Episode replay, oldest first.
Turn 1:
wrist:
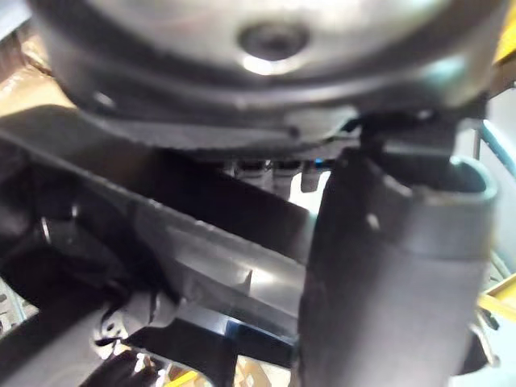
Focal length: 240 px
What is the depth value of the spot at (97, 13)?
About 4.0 centimetres

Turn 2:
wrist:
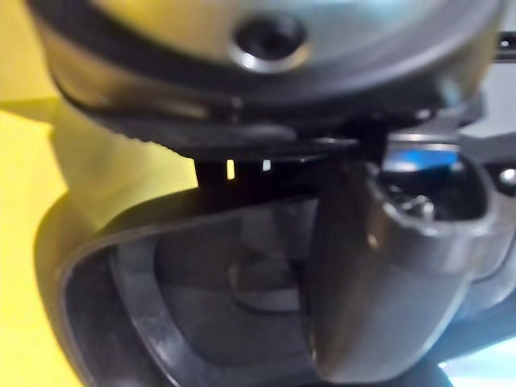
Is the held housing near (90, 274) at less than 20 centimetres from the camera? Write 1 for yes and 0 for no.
1

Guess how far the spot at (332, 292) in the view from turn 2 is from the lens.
About 6.7 centimetres

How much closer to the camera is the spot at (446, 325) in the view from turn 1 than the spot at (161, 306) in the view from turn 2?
9.1 centimetres

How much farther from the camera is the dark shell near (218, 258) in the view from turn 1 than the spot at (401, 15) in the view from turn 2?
9.1 centimetres

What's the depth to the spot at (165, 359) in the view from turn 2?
About 13.8 centimetres

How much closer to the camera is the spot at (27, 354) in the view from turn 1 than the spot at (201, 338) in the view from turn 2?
4.3 centimetres

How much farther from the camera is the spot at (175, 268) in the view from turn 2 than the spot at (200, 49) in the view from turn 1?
8.4 centimetres

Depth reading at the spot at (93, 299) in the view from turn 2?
About 11.0 centimetres

